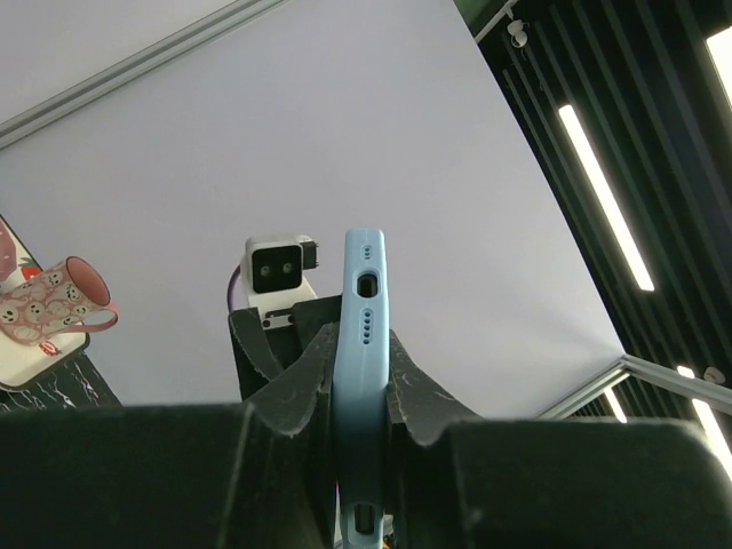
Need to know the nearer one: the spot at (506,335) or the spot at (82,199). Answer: The spot at (82,199) is nearer.
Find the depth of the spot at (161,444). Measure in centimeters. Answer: The camera is 3.2 cm from the spot at (161,444).
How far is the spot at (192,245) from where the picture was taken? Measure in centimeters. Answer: That's 85.4 cm.
